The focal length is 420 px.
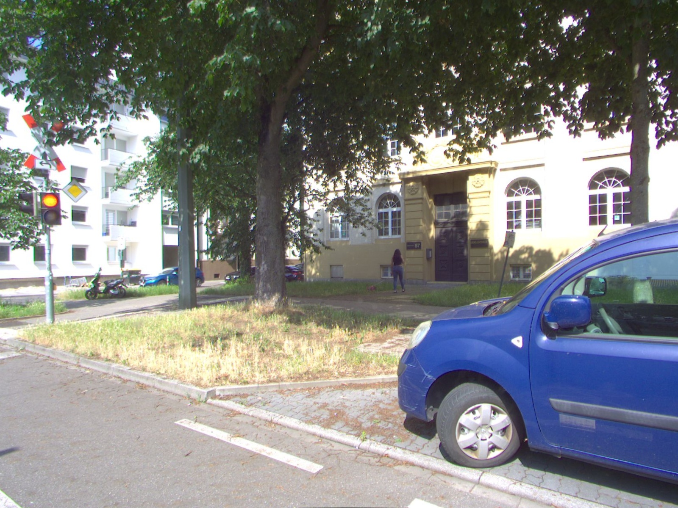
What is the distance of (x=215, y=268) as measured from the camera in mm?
38026

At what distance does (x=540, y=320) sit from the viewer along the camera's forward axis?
2.72 metres

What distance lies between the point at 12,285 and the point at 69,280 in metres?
3.46

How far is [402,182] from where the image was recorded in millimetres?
21580

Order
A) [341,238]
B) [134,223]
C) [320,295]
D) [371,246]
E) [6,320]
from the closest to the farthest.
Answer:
1. [6,320]
2. [320,295]
3. [371,246]
4. [341,238]
5. [134,223]

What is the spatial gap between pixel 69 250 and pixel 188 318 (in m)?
26.6

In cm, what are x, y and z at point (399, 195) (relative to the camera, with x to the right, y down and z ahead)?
(318, -293, 2175)

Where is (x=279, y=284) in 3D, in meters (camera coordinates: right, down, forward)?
(-1.42, 0.69, 9.90)

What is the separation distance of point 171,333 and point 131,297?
12231 millimetres

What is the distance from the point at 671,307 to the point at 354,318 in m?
6.06

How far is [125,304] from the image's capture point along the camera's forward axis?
1430cm

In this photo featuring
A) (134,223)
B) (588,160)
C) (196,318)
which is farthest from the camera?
(134,223)

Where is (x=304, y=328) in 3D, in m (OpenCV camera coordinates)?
(-0.68, 1.40, 8.17)

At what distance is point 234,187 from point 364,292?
672cm

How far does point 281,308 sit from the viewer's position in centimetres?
946

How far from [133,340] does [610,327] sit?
683 centimetres

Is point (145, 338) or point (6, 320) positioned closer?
point (145, 338)

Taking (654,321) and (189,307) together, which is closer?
(654,321)

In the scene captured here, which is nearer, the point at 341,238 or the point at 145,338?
the point at 145,338

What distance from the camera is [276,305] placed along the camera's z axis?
971 centimetres

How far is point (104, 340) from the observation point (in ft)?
22.8

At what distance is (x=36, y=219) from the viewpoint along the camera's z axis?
527 inches

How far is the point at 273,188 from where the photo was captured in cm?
993
